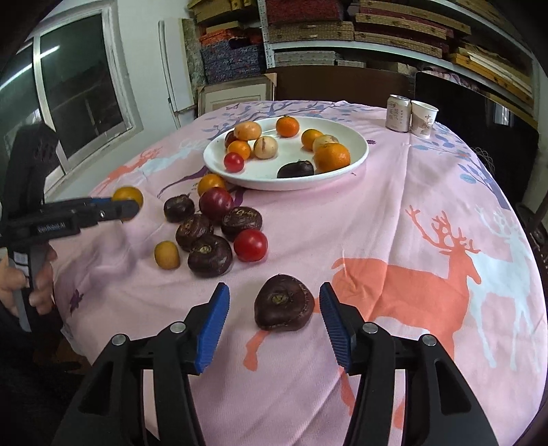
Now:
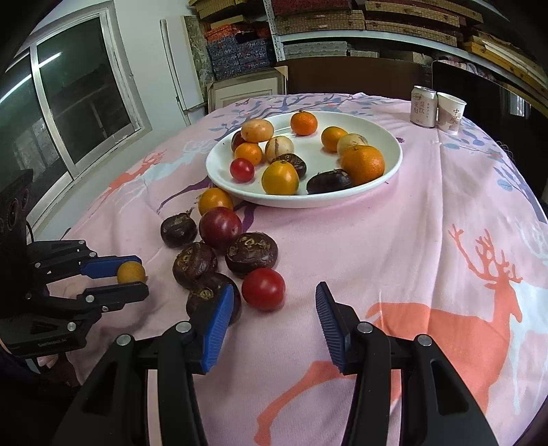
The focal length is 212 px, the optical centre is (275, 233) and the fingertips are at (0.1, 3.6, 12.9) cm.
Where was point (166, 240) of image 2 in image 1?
[168, 217]
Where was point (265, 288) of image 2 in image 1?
[252, 242]
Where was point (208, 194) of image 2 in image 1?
[205, 179]
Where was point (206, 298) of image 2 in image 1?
[204, 252]
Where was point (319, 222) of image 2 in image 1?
[296, 202]
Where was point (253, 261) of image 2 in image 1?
[243, 225]
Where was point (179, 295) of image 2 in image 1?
[180, 256]
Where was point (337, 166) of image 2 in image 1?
[311, 160]
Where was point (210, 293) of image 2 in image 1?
[208, 248]
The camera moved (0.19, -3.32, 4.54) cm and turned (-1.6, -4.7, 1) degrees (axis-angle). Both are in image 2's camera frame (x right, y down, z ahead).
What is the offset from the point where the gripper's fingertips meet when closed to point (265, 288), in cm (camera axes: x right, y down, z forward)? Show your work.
In image 1: (252, 242)
Lens distortion: small
Corrected for the turn = (252, 242) rotated by (1.6, 4.7, -1) degrees = (270, 236)
Shift in y = 236 - 288 = -52 px
Pixels from centre = 236 - 233 = 3 px
Depth = (focal length * move down - pixels from centre * move ahead) / shift = (212 * (-3.32) - 3 * 4.54) / (-52) = (-703.84 - 13.62) / (-52) = -717.46 / (-52) = 13.8 cm
Right of the camera = (x - centre x) * depth / focal length = (265 - 275) * 13.8 / 212 = -0.7 cm
Down from the camera = (y - centre y) * depth / focal length = (288 - 233) * 13.8 / 212 = 3.6 cm
From the fingertips = (right, down, depth) - fingertips = (-0.7, 3.6, 13.8) - (0.1, 3.6, 12.9) = (-0.8, 0.0, 0.9) cm
Between the fingers? maybe
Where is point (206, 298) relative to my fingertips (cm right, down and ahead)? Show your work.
In image 1: (204, 252)
Lens distortion: too large to triangulate
Depth by eye: about 14.0 cm
Right of the camera: about -4.9 cm
Down from the camera: about 4.6 cm
From the fingertips = (right, down, depth) - fingertips = (-4.9, 4.6, 14.0) - (0.1, 3.6, 12.9) = (-5.0, 1.0, 1.1) cm
Between the fingers? no
